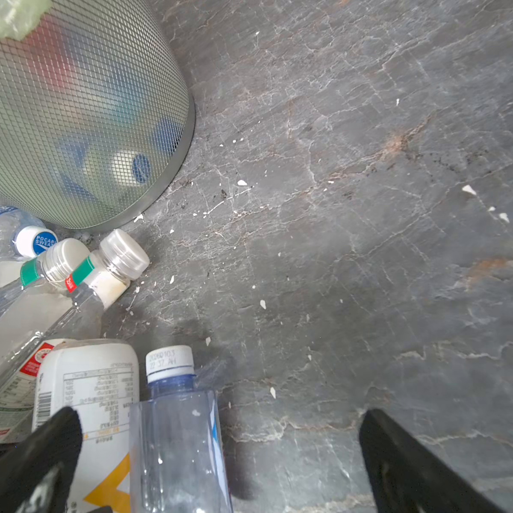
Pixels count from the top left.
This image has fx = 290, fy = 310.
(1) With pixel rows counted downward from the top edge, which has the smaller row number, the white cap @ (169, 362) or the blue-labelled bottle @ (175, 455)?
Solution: the white cap
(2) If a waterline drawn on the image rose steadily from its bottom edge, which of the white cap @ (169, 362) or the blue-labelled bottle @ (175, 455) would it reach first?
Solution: the blue-labelled bottle
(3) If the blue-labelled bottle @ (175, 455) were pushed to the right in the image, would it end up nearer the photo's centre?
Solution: yes
